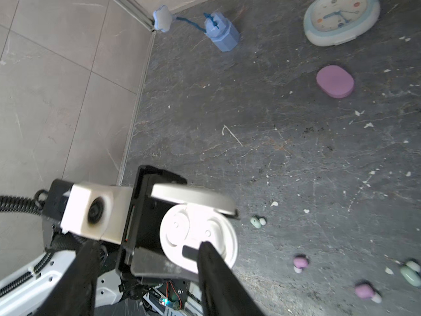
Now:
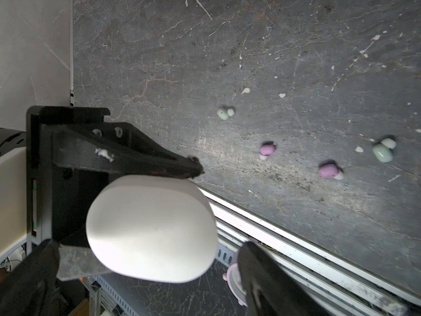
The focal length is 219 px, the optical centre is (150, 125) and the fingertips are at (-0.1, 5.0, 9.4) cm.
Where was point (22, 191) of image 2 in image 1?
[125, 212]
